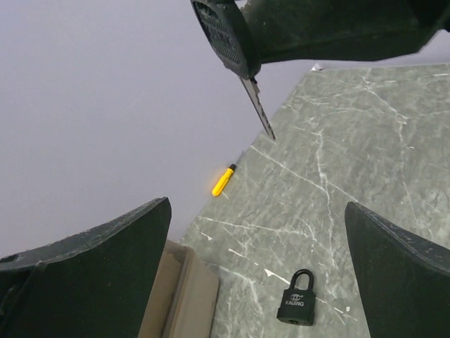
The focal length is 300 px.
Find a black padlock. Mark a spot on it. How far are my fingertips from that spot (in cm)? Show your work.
Where the fingertips would meet: at (257, 206), depth ≈ 14.9 cm
Black padlock: at (298, 302), depth ≈ 47.8 cm
Ahead = object depth - fingertip depth = 47.8 - 14.9 = 32.9 cm
Right of the fingertips ≈ 5.1 cm
Down from the fingertips ≈ 19.0 cm
Straight-line distance = √(ahead² + right² + down²) = √(32.9² + 5.1² + 19.0²) = 38.3 cm
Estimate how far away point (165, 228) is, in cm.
14.4
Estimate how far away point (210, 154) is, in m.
0.777
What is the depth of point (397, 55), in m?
0.123
